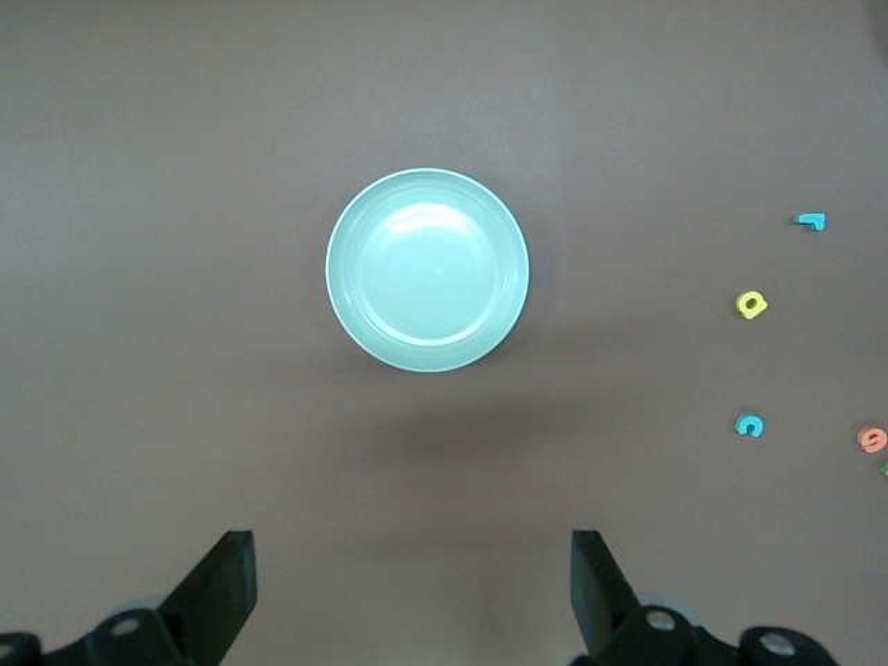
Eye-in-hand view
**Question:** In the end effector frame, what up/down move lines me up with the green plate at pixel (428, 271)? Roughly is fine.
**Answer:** The green plate at pixel (428, 271) is 97 millimetres up.

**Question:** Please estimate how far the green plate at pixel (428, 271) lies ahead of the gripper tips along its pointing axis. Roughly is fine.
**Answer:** 385 millimetres or so.

